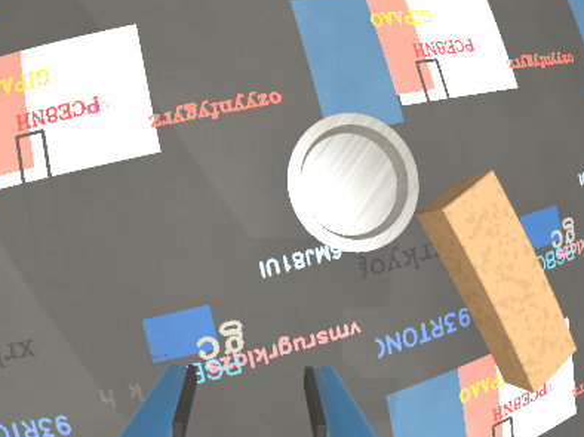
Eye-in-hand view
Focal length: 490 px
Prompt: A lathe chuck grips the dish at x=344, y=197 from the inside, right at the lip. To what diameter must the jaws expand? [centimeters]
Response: 5

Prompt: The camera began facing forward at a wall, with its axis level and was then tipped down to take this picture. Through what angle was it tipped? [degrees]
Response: 76

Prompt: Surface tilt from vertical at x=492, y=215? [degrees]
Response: 90

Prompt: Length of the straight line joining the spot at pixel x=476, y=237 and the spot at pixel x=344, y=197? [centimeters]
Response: 6

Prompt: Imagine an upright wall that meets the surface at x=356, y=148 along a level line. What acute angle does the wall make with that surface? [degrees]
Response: 90

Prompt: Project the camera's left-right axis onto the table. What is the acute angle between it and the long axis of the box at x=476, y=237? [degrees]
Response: 57

